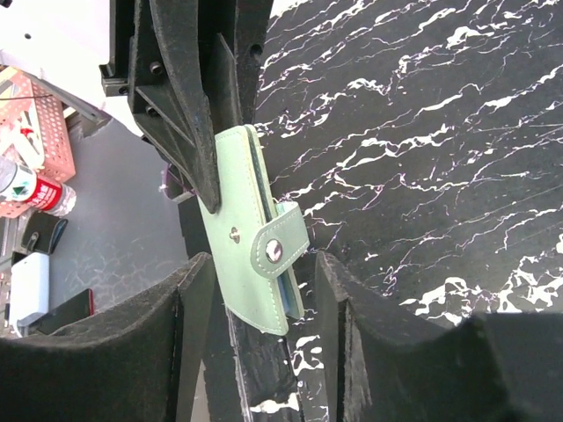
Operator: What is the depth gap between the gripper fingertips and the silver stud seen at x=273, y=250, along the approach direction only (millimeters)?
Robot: 21 mm
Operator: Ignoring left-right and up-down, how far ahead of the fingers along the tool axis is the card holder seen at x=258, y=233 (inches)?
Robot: 1.0 in
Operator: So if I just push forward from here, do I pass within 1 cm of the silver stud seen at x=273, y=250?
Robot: no
